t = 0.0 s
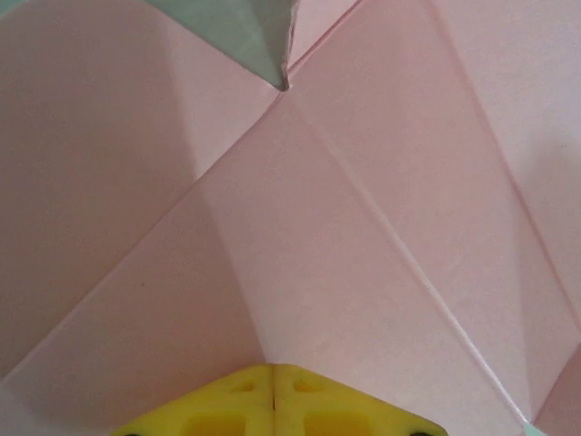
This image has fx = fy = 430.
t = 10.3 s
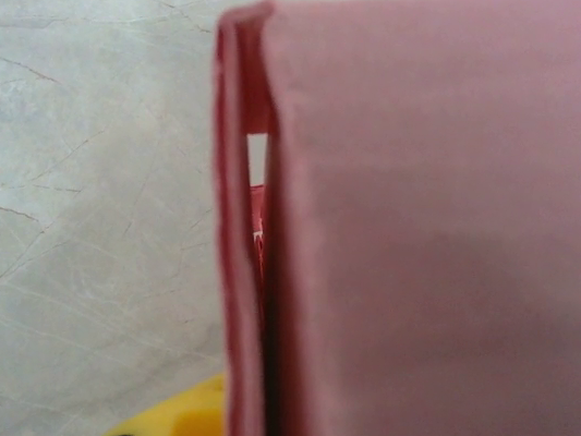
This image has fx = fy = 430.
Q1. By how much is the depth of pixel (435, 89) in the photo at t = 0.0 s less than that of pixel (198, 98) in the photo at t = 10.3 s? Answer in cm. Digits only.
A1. 6.0

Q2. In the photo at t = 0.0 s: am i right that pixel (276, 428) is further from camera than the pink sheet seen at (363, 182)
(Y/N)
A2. N

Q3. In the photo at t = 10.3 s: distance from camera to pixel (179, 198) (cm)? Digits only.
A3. 15.1

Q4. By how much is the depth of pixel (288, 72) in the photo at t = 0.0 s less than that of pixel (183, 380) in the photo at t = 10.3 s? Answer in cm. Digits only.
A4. 5.1

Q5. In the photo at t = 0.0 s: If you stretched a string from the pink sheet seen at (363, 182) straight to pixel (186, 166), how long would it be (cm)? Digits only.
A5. 3.9

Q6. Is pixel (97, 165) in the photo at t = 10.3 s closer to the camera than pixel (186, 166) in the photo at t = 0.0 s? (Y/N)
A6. N

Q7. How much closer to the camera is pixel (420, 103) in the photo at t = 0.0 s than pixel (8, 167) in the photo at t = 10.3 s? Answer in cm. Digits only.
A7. 4.6

